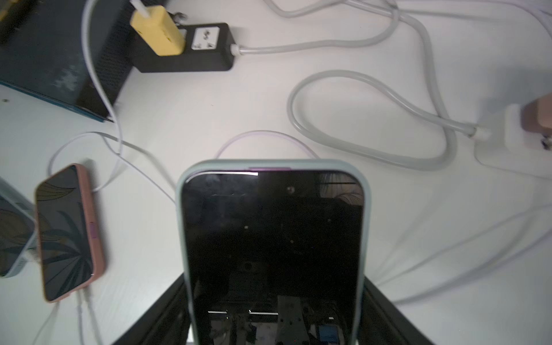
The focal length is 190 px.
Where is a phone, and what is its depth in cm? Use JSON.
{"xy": [70, 245], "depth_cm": 23.9}
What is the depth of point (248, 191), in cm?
7.0
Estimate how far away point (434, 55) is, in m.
0.239
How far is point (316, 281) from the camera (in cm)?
7.5
